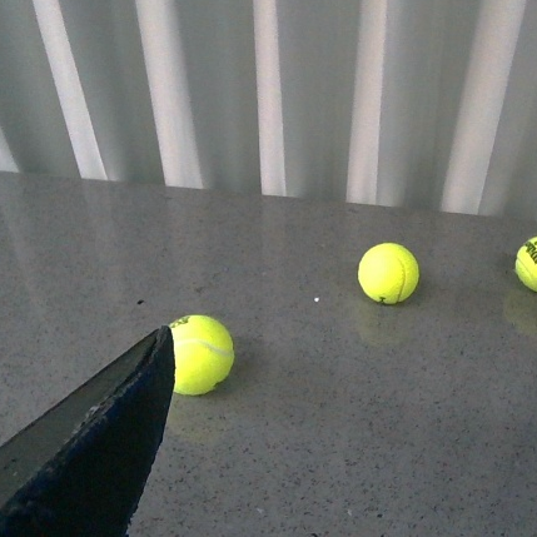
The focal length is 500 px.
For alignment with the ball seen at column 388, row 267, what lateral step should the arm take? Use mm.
Looks like 55 millimetres right.
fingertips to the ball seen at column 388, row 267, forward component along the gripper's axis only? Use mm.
368 millimetres.
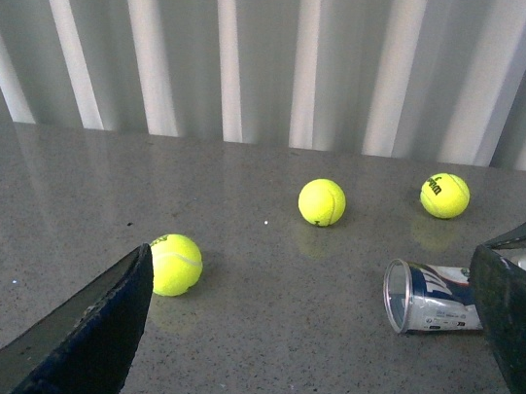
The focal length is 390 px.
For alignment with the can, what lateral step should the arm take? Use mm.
Looks like 137 millimetres right.
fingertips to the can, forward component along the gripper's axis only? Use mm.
182 millimetres.
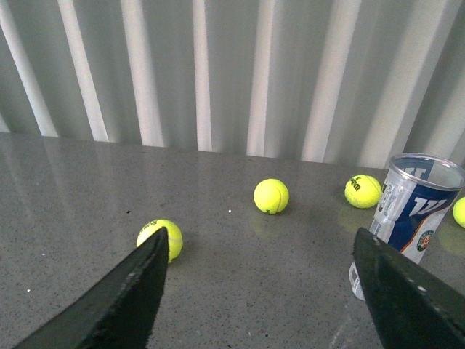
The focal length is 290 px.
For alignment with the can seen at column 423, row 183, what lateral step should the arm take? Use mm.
Looks like 182 millimetres right.
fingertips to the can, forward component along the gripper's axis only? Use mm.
167 millimetres.
